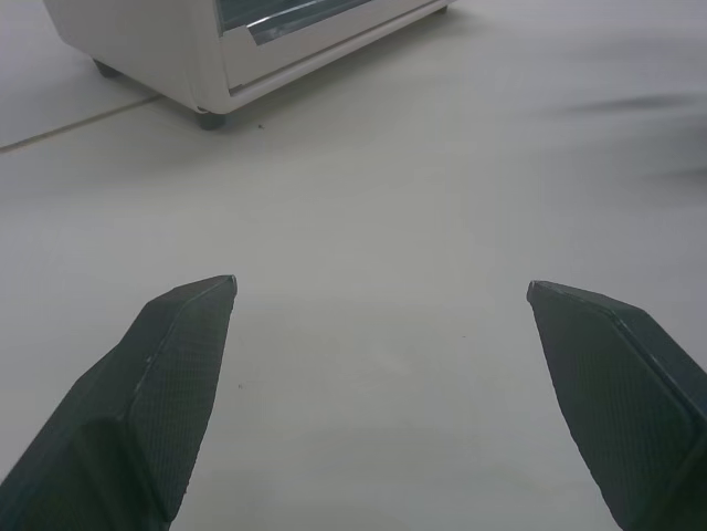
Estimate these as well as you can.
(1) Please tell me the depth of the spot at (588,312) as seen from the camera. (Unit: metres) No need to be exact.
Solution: Depth: 0.08 m.
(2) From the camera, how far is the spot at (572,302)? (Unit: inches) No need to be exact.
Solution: It's about 3 in away.
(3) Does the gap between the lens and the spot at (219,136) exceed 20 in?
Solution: no
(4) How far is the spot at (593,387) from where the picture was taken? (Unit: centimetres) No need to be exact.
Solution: I'd say 8 cm.
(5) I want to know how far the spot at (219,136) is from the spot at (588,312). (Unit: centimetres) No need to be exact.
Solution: About 22 cm.
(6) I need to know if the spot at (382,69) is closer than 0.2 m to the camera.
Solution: no
